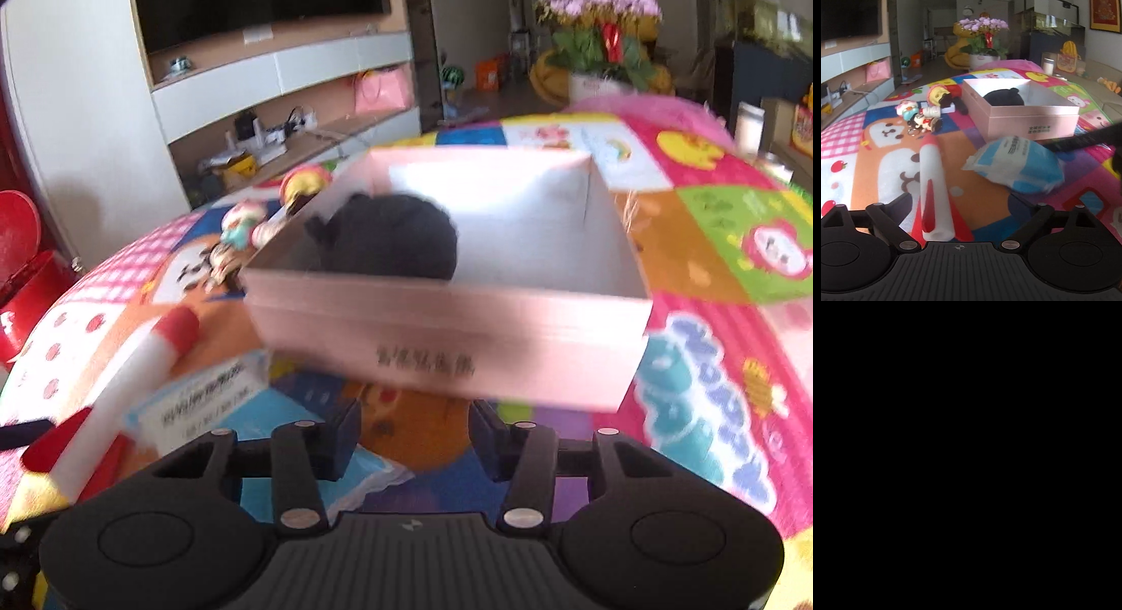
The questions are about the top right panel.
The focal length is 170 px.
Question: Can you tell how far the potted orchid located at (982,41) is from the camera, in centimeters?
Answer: It's roughly 116.4 cm from the lens.

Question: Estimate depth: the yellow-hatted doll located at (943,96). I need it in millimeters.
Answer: 355 mm.

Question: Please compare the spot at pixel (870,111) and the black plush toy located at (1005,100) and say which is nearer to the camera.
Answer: The black plush toy located at (1005,100) sits closer.

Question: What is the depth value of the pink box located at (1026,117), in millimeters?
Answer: The pink box located at (1026,117) sits about 267 mm away.

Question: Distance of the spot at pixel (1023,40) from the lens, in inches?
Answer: It's roughly 83.4 in from the lens.

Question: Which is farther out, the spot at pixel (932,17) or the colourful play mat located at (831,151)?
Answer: The spot at pixel (932,17) is the farther one.

